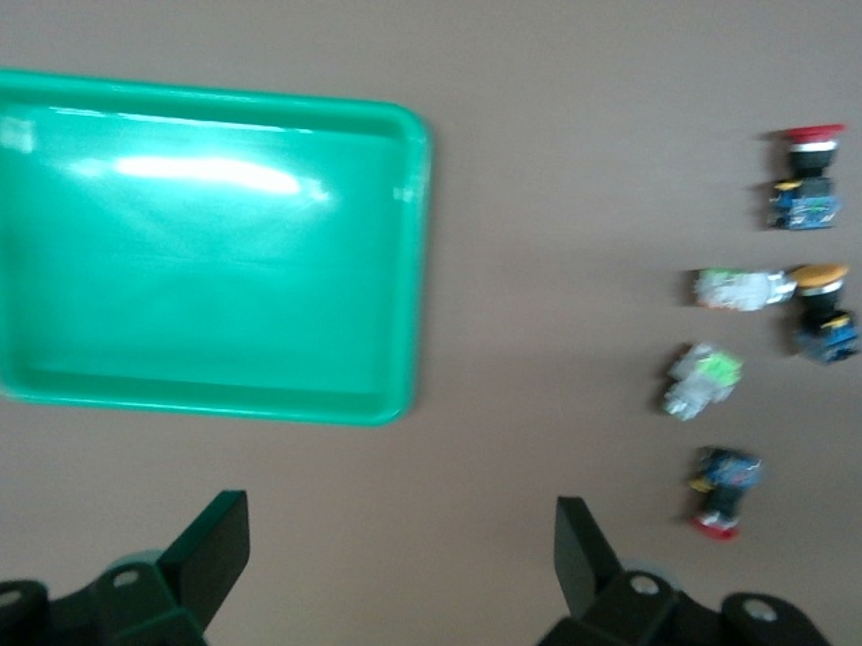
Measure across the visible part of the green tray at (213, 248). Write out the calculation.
True span ≈ 24.9 cm
Opposite edges: (194, 411), (217, 90)
Span in the image = √((217 - 194)² + (411 - 90)²) = 322 px
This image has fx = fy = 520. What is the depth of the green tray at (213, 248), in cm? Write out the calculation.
Depth = focal length · true span / span in the image = 520 · 24.9 / 322 = 40.2 cm
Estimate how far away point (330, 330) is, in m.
0.438
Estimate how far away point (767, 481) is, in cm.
48.8
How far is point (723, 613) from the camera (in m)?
0.097
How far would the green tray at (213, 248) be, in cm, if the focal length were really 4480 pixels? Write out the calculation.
Depth = focal length · true span / span in the image = 4480 · 24.9 / 322 = 346.4 cm
